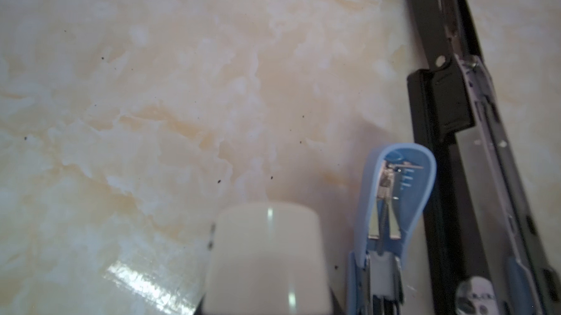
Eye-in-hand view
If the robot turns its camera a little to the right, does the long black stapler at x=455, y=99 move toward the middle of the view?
Yes.
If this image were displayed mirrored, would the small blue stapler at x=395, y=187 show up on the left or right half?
Left.
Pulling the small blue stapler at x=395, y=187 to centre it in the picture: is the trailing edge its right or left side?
Right.
